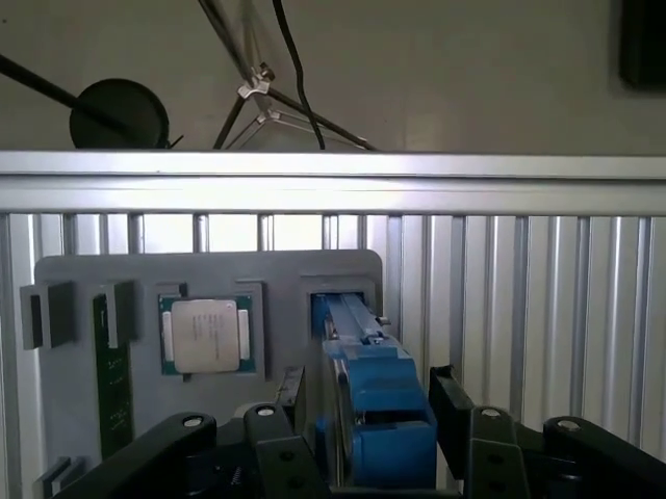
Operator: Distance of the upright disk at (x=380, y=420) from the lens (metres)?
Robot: 0.103
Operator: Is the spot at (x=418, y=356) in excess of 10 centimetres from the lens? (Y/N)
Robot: Y
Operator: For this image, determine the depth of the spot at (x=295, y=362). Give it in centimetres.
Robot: 24.4
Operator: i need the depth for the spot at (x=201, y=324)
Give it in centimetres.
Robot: 23.3
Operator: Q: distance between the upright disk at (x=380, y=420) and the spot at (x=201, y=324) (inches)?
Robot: 6.1
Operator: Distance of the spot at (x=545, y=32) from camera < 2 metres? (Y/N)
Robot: Y
